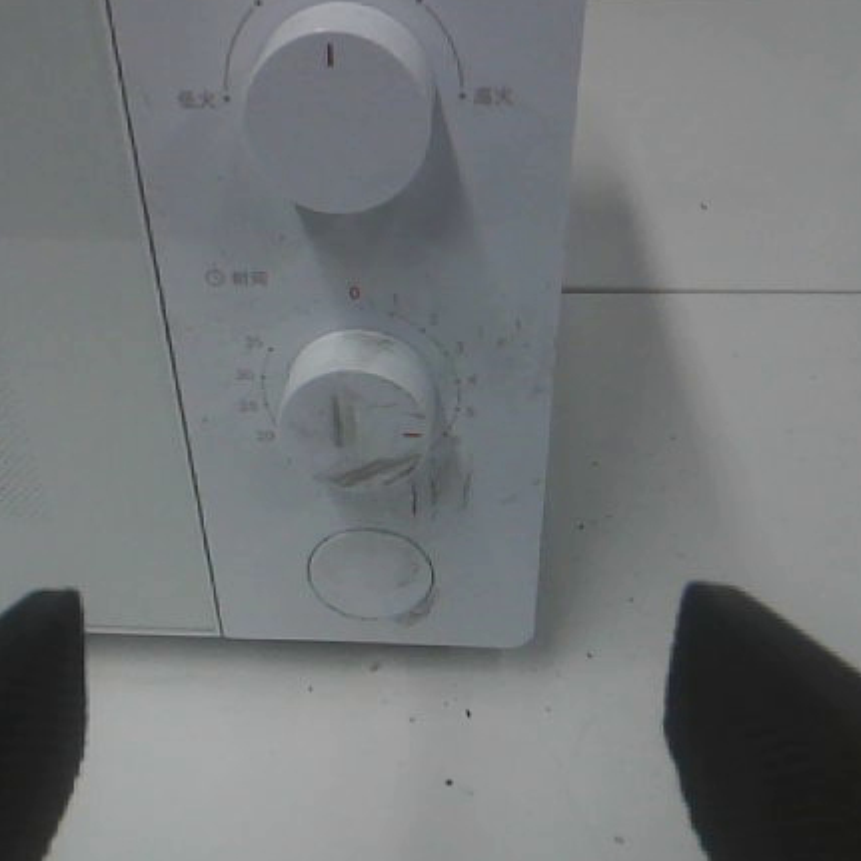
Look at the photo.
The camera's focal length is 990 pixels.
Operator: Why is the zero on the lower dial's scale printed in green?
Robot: The zero is actually printed in red, not green.
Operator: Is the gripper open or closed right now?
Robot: It's open.
Operator: Robot self-check: advance 30 cm in gripper direction; still short of the round button at (372, 572)? Return a boolean.
Robot: False
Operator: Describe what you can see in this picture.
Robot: Two dark gripper fingers reach in front of a white microwave with two control dials and a round button, standing on a white surface dotted with dark specks.
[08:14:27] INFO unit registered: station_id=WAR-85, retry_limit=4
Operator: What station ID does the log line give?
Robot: The station ID in the log line is WAR-85.
